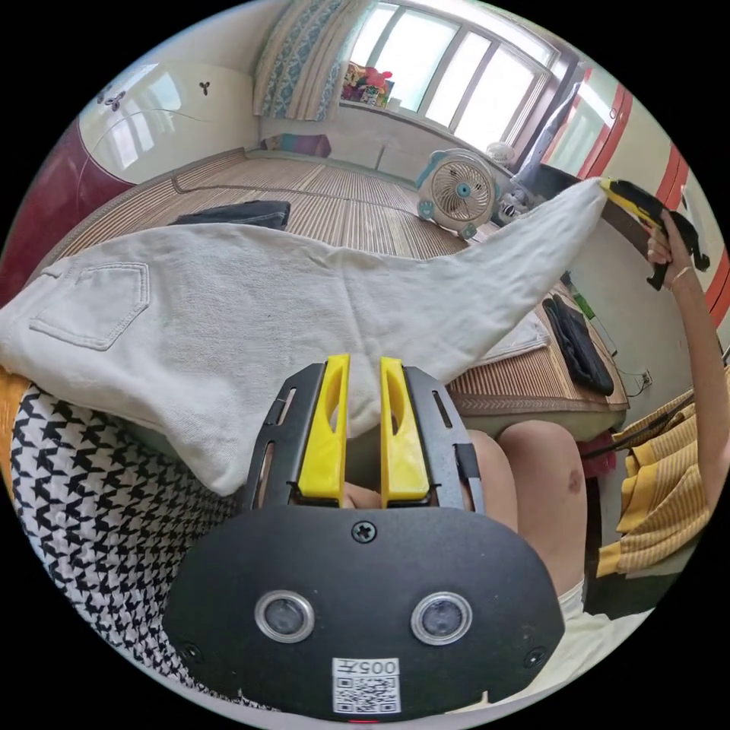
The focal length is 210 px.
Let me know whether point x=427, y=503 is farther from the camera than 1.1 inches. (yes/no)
yes
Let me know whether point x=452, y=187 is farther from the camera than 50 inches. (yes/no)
no
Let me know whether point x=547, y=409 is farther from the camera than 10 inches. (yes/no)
yes
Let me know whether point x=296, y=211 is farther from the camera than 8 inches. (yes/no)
yes
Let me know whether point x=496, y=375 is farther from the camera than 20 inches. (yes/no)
no
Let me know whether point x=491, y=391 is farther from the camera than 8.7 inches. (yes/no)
yes
